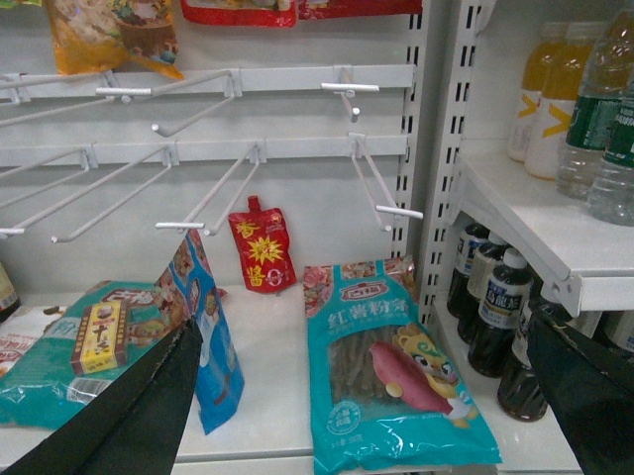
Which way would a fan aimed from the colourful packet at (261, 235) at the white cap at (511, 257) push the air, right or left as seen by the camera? right
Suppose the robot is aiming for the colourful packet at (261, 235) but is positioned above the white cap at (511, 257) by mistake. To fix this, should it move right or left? left
